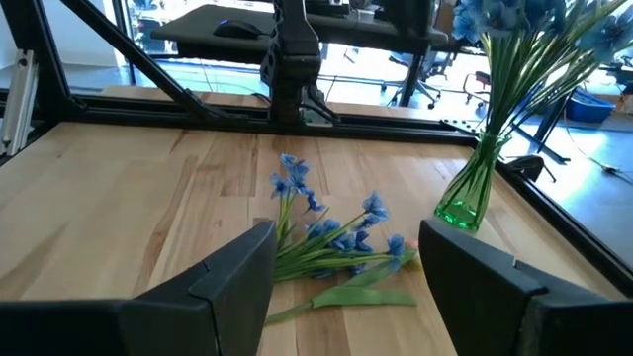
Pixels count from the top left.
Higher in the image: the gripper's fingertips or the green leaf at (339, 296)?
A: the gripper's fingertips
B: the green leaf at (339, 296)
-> A
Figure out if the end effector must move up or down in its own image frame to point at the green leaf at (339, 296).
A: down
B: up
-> A
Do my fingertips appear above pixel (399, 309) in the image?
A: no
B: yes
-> B
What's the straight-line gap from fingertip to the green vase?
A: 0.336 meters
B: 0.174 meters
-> A
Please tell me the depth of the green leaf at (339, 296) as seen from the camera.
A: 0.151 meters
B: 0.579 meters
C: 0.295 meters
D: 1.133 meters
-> C
